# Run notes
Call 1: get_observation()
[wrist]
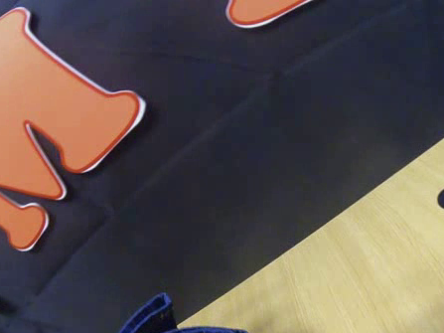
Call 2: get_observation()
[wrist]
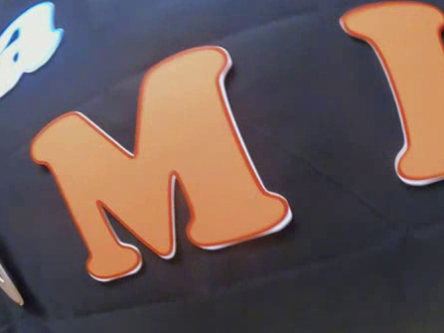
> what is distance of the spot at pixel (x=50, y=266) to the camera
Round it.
50 cm
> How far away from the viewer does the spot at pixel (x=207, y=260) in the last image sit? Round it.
44 cm
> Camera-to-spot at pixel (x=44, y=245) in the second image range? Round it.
50 cm
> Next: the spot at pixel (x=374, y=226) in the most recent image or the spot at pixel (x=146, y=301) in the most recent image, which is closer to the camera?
the spot at pixel (x=374, y=226) in the most recent image
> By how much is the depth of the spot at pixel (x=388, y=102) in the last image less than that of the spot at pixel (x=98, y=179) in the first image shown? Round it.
6 cm
